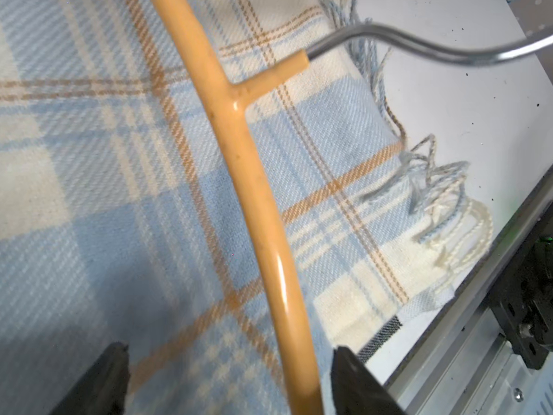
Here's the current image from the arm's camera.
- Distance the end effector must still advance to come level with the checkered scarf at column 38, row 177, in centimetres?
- 3cm
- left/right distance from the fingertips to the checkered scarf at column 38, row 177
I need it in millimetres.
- left by 65mm
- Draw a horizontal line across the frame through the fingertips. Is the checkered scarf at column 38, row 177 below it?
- no
